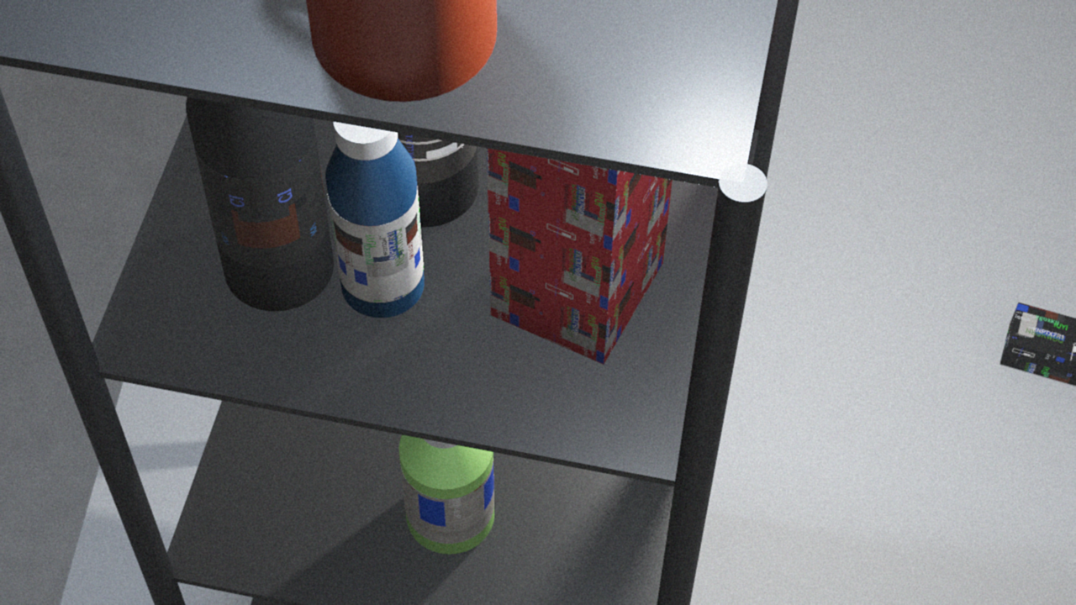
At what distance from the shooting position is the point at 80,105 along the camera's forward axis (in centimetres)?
274.5

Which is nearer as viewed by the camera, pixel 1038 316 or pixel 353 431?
pixel 353 431

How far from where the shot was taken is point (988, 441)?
1.523 metres

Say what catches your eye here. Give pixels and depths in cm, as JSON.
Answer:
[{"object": "bottle", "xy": [446, 493], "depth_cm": 111.1}]

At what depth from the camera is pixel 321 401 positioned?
0.952m

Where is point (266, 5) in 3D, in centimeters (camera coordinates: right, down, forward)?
(-11.4, -12.5, 77.1)

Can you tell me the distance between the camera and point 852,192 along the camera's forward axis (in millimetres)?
1668

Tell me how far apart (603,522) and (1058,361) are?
1.736 ft

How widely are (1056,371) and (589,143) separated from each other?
92.4 cm

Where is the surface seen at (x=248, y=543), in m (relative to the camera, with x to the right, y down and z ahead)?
(-0.187, 0.156, 1.182)

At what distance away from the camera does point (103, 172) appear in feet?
8.774

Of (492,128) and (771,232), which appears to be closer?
(492,128)

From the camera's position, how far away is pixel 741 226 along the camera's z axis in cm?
72.8

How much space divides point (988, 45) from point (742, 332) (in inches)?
16.59

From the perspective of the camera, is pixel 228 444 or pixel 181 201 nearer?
pixel 181 201

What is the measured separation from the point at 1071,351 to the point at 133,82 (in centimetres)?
100.1

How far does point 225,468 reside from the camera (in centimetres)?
121.3

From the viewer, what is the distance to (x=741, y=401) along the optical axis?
1543 mm
